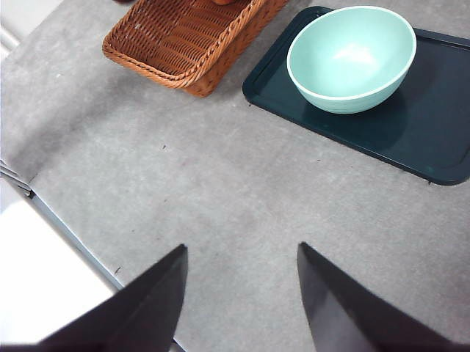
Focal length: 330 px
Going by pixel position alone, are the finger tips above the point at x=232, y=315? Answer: yes
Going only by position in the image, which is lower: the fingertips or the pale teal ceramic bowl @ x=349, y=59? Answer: the fingertips
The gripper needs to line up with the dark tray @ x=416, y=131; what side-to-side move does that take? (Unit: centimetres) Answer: right by 17.1
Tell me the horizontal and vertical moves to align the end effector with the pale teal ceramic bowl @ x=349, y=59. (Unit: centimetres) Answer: right by 12.4, then up by 5.9
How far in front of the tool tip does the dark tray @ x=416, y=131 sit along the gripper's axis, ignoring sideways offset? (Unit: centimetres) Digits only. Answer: 21.4
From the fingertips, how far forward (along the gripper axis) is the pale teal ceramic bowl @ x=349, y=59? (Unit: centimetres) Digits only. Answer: 29.7
